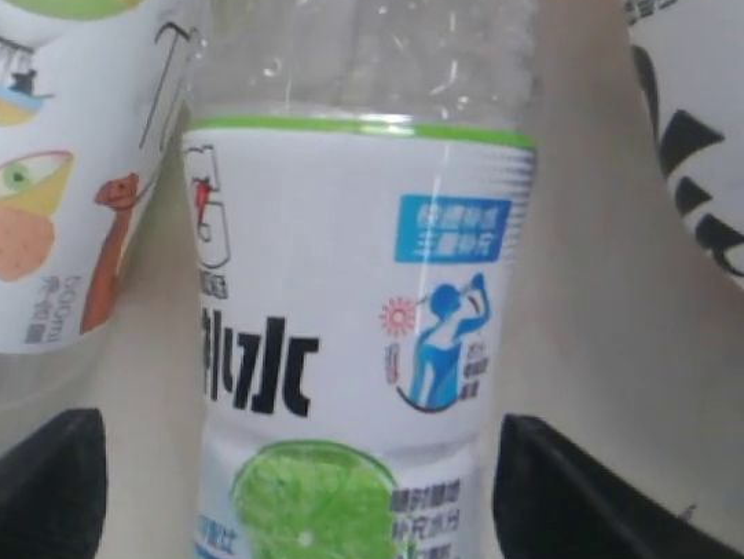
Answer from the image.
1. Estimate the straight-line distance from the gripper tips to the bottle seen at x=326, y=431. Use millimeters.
20 mm.
